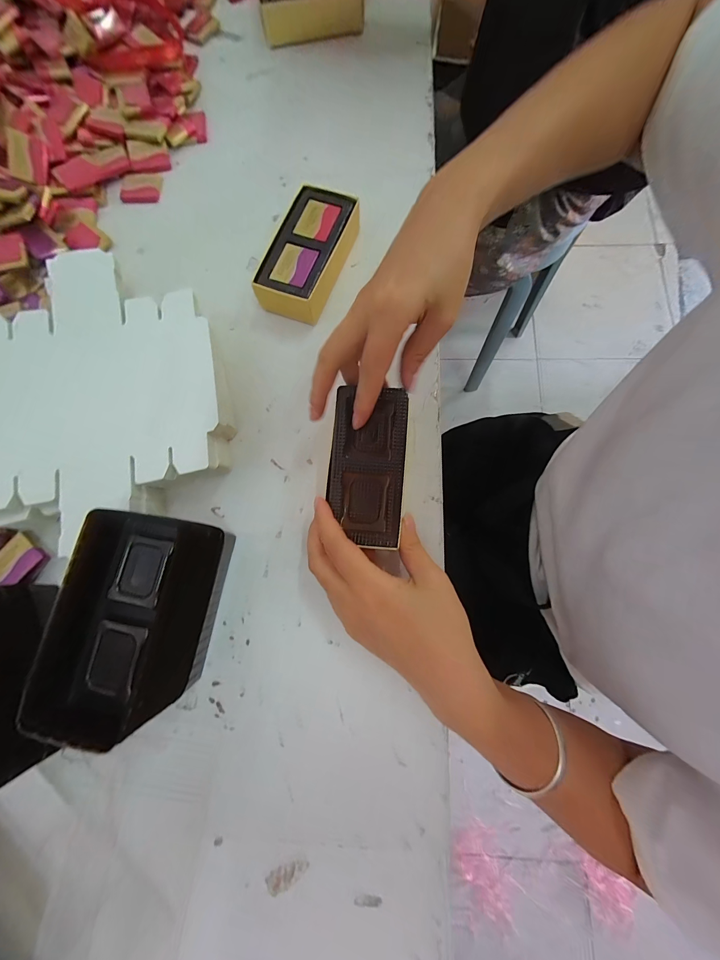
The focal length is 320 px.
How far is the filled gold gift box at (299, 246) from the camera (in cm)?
29.7
